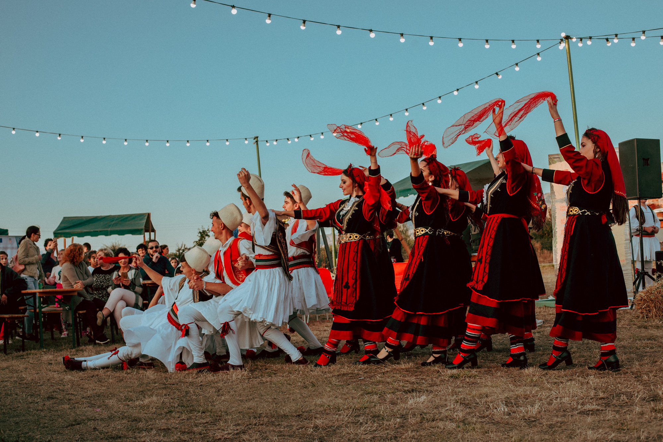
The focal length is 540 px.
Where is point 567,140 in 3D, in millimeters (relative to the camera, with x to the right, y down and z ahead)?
(1646, -561, 3783)

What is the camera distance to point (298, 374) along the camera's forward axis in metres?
4.56

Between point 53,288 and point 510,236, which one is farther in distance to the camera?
point 53,288

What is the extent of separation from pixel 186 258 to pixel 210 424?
213 centimetres

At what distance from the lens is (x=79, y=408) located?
3.70 m

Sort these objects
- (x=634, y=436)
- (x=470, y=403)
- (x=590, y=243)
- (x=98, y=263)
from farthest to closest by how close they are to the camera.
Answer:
(x=98, y=263)
(x=590, y=243)
(x=470, y=403)
(x=634, y=436)

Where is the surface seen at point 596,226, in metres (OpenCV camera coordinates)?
(1.89, 0.04, 3.88)

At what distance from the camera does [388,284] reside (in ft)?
16.1

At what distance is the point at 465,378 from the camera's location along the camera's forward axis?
395 cm

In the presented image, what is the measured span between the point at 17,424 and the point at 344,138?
3224 millimetres

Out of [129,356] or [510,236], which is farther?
[129,356]

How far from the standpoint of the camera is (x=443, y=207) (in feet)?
15.1

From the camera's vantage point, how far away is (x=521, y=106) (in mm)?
3992

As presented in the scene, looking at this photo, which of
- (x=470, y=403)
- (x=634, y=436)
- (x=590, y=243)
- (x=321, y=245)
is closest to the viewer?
(x=634, y=436)

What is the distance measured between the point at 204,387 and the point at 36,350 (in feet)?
13.4

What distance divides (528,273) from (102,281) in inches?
246

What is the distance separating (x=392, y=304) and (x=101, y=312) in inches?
180

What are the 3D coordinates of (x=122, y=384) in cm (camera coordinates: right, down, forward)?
(-173, 135, 449)

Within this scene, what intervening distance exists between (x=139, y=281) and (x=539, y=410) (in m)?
6.76

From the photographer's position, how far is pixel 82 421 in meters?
3.36

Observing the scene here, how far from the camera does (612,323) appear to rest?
12.6 feet

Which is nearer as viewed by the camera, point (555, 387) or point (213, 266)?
point (555, 387)

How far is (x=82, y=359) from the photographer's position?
5.27m
